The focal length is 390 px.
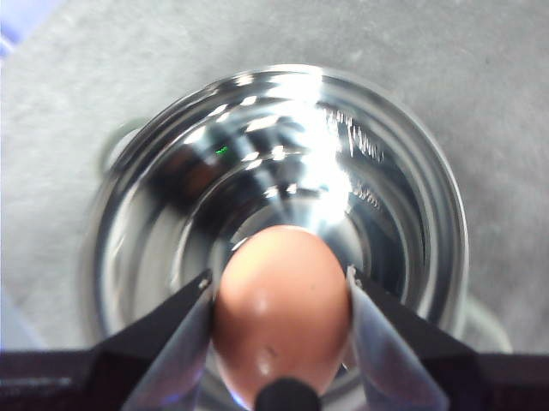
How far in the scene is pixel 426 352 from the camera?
8.1cm

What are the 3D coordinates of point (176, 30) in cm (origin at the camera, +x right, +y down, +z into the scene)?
(-14.1, -23.5, 52.3)

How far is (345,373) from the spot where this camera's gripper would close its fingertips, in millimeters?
107

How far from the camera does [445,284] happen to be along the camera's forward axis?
0.202m

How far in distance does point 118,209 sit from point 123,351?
210 millimetres

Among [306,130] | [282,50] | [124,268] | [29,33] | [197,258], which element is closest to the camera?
[124,268]

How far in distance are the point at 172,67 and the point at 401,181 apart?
0.364m

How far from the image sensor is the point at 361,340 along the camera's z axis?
111mm

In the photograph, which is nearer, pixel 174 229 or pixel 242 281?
pixel 242 281

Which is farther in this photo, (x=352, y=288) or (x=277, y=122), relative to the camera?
(x=277, y=122)

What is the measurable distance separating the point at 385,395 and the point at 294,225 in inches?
9.66

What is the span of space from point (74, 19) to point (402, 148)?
0.579 m

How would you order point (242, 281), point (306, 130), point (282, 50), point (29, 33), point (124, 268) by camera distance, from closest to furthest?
1. point (242, 281)
2. point (124, 268)
3. point (306, 130)
4. point (282, 50)
5. point (29, 33)

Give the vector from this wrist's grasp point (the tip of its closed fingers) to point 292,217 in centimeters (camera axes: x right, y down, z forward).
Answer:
(1.0, -1.5, 20.8)

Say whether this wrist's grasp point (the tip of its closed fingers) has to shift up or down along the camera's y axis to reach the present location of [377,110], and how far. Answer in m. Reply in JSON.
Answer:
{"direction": "up", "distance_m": 0.087}

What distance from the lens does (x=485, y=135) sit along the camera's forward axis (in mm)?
360

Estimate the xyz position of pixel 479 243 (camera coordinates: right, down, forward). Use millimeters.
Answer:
(168, 34, 331)

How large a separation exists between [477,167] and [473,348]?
0.156 metres

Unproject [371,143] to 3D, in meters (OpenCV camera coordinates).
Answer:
(0.062, -0.043, 0.269)

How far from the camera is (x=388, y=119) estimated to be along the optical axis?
249 millimetres

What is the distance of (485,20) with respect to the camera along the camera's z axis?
40.3cm

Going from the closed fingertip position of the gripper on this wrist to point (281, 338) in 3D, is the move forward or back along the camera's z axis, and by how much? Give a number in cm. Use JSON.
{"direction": "back", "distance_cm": 3.3}

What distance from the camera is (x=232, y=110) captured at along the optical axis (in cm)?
27.6

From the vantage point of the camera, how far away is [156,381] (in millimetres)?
81

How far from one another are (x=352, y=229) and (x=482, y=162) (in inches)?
5.48

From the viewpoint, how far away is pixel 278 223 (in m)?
0.343

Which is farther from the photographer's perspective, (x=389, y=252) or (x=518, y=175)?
(x=518, y=175)
